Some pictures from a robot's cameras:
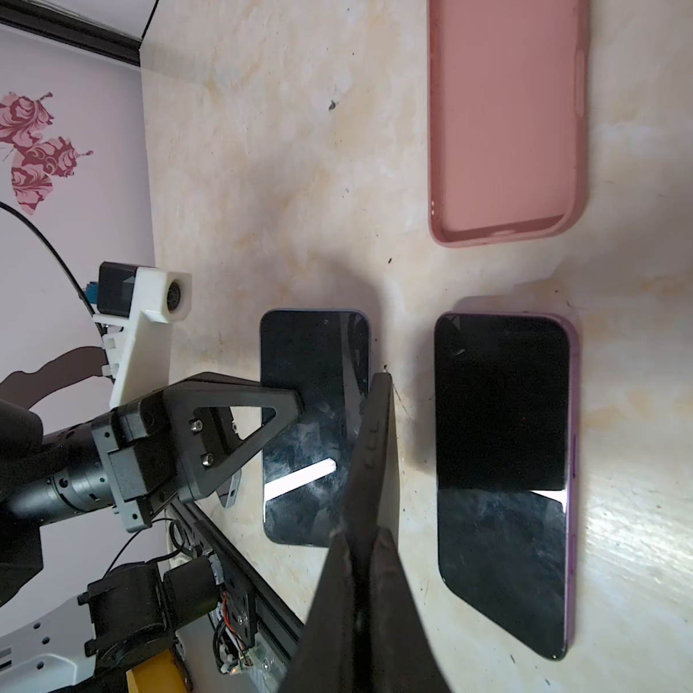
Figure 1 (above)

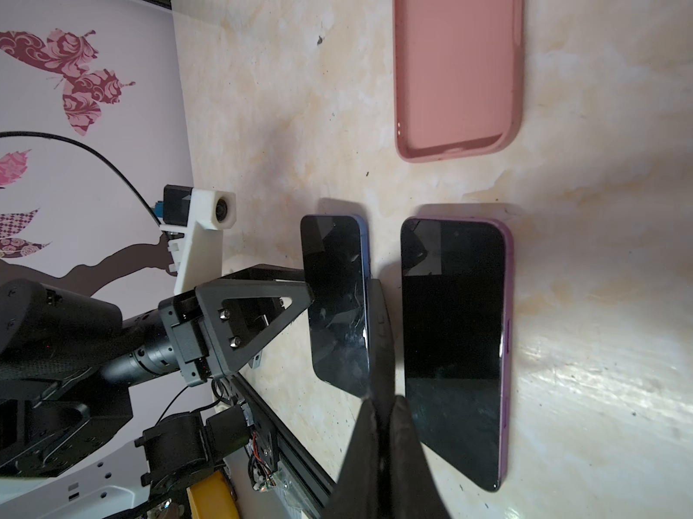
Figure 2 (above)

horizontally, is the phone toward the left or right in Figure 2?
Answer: Right
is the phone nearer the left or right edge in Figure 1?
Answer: Right
